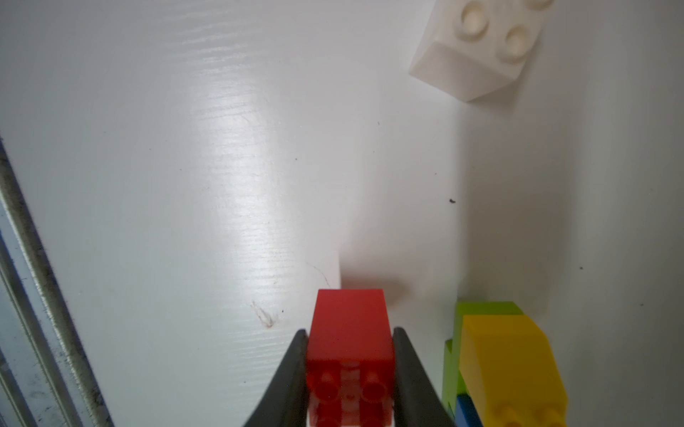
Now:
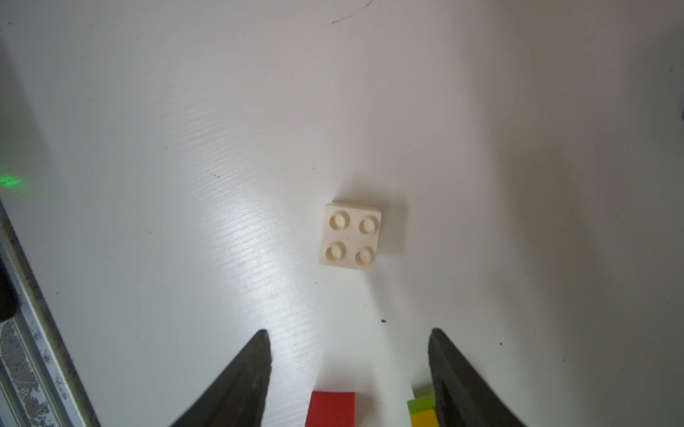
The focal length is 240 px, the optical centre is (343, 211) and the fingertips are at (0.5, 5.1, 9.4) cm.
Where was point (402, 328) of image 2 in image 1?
[474, 218]
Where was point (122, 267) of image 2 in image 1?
out of view
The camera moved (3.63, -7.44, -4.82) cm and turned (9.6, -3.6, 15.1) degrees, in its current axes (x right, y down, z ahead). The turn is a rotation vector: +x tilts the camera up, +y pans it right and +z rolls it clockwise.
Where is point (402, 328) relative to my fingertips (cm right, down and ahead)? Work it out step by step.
Match in image 1: (474, 218)
Lens distortion: small
Corrected for the turn = (474, 218) rotated by (-9.6, 3.6, -15.1) degrees = (498, 221)
Parallax in y = 221 - 328 = -107 px
Pixels from centre = 221 - 211 = 10 px
Depth = (focal length * move down - pixels from centre * move ahead) / parallax = (240 * (-7.44) - 10 * (-4.82)) / (-107) = (-1785.6 - (-48.2)) / (-107) = -1737.4 / (-107) = 16.2 cm
Right of the camera ~ 4.0 cm
Down from the camera ~ 7.5 cm
Offset = (right, down, depth) - fingertips = (4.0, 7.5, 16.2) - (0.5, 5.1, 9.4) = (3.5, 2.4, 6.8) cm
If I closed now, would that point be between the fingertips? no
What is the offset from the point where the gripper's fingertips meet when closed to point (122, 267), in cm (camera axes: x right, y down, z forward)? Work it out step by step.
Match in image 1: out of view, so can't triangulate
Estimated depth ~ 17.0 cm
Right of the camera ~ -15.8 cm
Down from the camera ~ 3.7 cm
Offset = (right, down, depth) - fingertips = (-15.8, 3.7, 17.0) - (0.5, 5.1, 9.4) = (-16.3, -1.4, 7.6) cm
If I closed now, would that point be between the fingertips? no
